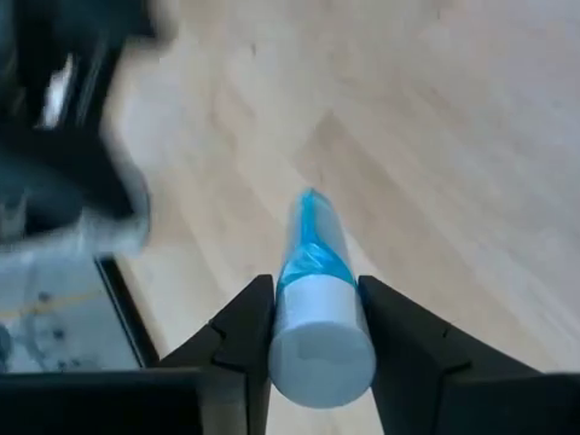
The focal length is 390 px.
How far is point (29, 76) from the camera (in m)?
0.15
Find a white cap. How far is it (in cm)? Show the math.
Location: (322, 351)
Opposite edges: (322, 274), (322, 407)
Apparent span = 407 - 274 = 133 px
Real span ≈ 2.8 cm
Distance from the camera = focal length · real span / apparent span = 390 · 2.8 / 133 = 8.2 cm
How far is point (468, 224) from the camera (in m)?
0.21
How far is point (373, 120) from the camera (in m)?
0.25
